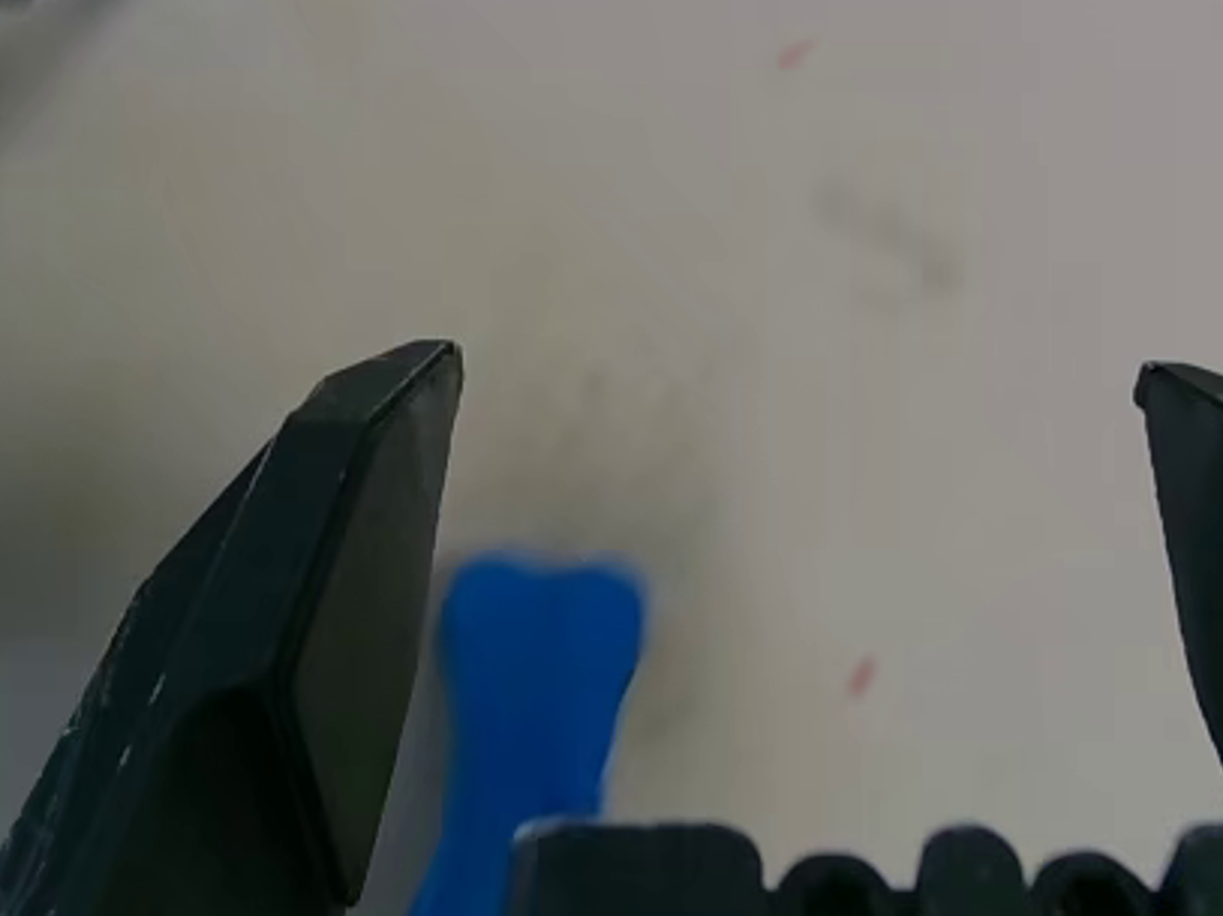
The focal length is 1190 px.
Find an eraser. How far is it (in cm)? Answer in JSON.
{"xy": [521, 746], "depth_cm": 16.4}
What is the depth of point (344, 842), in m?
0.08
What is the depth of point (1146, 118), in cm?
24.8
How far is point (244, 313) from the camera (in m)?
0.21
